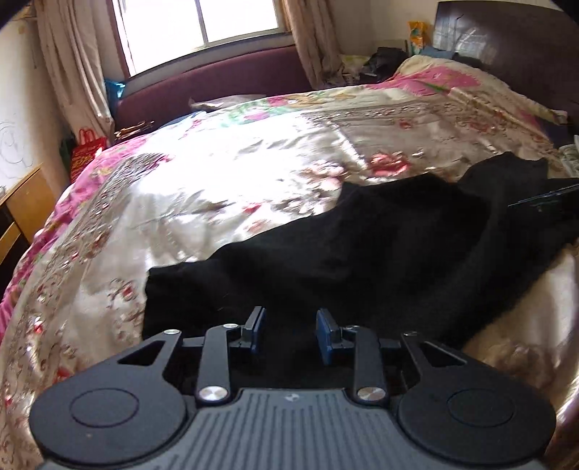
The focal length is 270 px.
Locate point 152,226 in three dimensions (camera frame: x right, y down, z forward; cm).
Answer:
(-22.2, -3.8, 39.2)

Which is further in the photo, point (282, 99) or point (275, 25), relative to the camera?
point (275, 25)

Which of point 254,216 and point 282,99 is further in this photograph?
point 282,99

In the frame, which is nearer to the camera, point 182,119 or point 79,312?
point 79,312

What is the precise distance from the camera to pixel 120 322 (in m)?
0.266

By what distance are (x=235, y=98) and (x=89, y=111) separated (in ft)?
3.924

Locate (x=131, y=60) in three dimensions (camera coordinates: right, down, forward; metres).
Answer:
(-1.340, -1.599, 1.550)

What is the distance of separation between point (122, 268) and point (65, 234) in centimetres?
35.7

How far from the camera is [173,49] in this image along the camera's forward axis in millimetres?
1651

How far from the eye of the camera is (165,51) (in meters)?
1.639

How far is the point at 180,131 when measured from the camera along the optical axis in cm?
92.9

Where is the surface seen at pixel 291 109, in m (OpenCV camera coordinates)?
(0.002, -0.502, 0.874)

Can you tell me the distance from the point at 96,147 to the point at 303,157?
6.467ft

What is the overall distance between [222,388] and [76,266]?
1.551 feet

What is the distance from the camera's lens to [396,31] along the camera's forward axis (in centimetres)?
147.6

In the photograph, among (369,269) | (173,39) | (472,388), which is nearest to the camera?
(472,388)

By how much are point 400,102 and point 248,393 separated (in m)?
0.987

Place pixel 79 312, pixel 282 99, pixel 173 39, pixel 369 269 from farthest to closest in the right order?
1. pixel 173 39
2. pixel 282 99
3. pixel 79 312
4. pixel 369 269

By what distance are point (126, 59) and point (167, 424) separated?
8.348ft

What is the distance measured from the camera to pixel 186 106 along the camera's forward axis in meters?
1.765

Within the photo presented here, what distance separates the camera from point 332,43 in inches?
66.98

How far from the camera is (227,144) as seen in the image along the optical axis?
2.141 ft

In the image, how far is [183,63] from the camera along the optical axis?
1.687m
